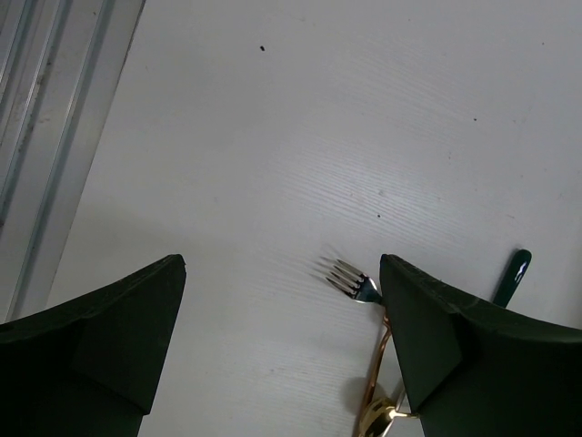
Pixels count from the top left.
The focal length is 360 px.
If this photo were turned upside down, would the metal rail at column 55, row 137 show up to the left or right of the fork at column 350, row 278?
Right
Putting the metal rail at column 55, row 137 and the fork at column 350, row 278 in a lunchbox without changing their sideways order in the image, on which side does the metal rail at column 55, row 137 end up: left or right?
Left
